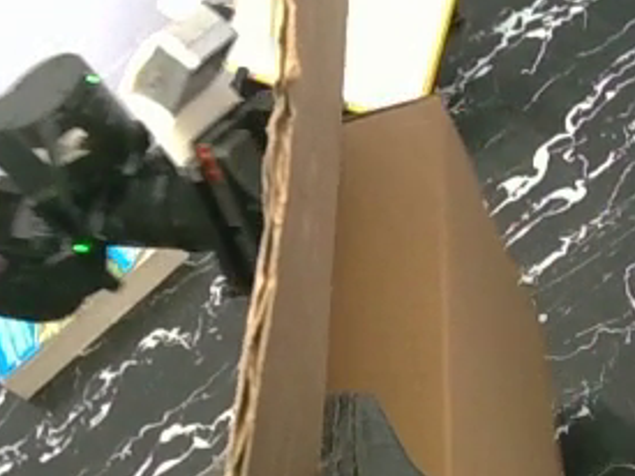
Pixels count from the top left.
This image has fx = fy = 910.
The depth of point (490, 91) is 29.0 inches.
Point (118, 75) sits 37.4 inches from the camera.
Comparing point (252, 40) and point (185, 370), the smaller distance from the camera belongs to point (185, 370).
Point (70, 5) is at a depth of 35.3 inches.
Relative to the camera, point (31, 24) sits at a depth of 35.1 inches.
